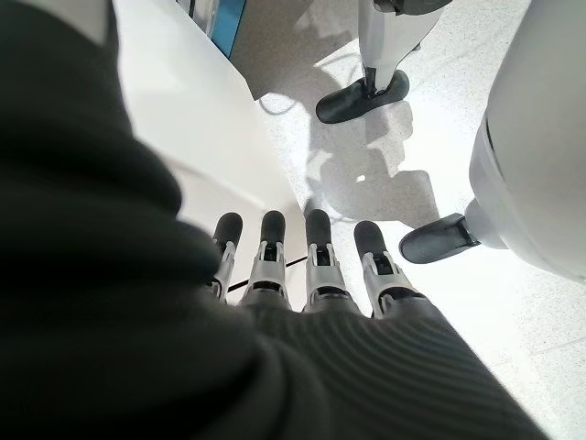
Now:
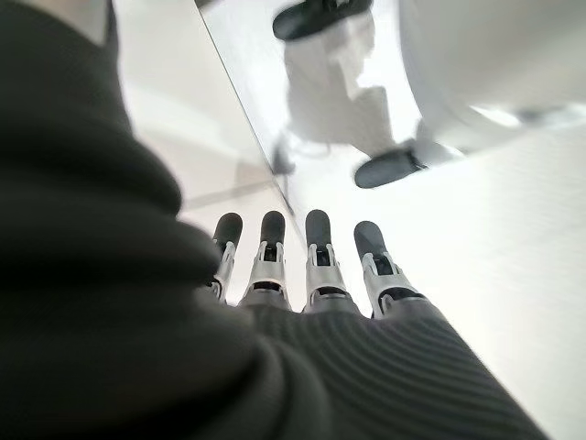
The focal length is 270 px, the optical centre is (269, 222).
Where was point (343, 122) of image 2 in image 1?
[383, 194]
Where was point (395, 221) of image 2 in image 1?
[443, 296]
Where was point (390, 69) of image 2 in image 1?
[428, 148]
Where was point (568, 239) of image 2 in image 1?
out of view
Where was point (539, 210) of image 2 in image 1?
out of view
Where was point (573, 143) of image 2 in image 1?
out of view
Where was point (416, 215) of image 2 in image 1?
[466, 291]
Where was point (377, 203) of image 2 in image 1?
[422, 275]
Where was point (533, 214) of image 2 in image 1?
out of view
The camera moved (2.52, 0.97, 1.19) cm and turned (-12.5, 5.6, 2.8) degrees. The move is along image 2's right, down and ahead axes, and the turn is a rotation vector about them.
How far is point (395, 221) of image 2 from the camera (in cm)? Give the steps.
Match in image 1: (443, 296)
Lens distortion: small
Corrected for the turn = (443, 296) rotated by (12.5, -5.6, -2.8) degrees = (405, 226)
Parallax in x = 405 - 395 = 10 px
Pixels from centre = 405 - 269 = 136 px
Depth = (focal length * move right - pixels from centre * move ahead) / parallax = (270 * 2.52 - 136 * 1.19) / 10 = (680.4 - 161.84) / 10 = 518.56 / 10 = 51.9 cm
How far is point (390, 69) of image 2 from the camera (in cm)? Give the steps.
Match in image 1: (428, 148)
Lens distortion: small
Corrected for the turn = (428, 148) rotated by (12.5, -5.6, -2.8) degrees = (401, 78)
Parallax in x = 401 - 390 = 11 px
Pixels from centre = 401 - 269 = 132 px
Depth = (focal length * move right - pixels from centre * move ahead) / parallax = (270 * 2.52 - 132 * 1.19) / 11 = (680.4 - 157.08) / 11 = 523.32 / 11 = 47.6 cm
